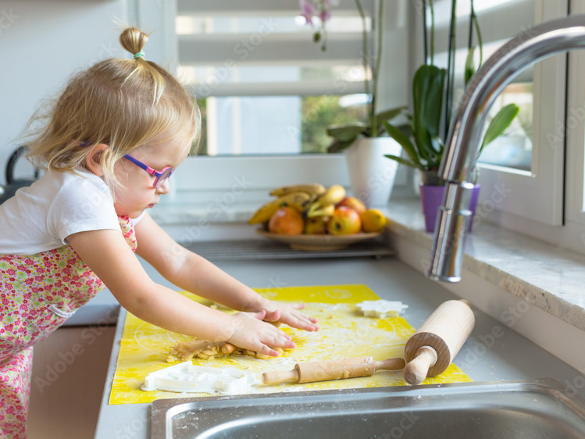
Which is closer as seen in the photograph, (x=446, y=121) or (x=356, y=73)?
(x=446, y=121)

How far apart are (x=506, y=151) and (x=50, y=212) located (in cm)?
95

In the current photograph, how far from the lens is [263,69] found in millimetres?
1866

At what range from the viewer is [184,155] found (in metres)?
1.03

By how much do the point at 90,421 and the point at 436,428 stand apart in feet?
2.36

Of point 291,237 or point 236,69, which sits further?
point 236,69

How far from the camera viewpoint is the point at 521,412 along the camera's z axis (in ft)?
2.32

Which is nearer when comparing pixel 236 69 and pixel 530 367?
pixel 530 367

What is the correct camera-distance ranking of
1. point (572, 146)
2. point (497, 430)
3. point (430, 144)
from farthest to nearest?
point (430, 144) → point (572, 146) → point (497, 430)

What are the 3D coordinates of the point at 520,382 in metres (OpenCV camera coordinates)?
(0.25, 0.18, 0.76)

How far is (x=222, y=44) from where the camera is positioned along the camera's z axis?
1831mm

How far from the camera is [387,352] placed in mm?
878

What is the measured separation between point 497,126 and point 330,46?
754 mm

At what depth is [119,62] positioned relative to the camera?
3.24ft

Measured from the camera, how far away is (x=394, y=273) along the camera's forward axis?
138cm

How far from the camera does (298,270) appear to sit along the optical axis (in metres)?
1.42

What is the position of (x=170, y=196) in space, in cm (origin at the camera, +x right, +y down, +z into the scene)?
(-33, -6, 183)

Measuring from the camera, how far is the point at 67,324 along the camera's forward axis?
1152mm

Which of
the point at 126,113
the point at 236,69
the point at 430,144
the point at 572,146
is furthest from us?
the point at 236,69

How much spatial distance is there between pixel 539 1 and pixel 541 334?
0.60 m

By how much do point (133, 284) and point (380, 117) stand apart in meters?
0.99

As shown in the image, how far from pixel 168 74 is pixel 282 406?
54 centimetres

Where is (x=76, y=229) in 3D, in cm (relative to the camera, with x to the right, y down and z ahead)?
(-29, 1, 90)
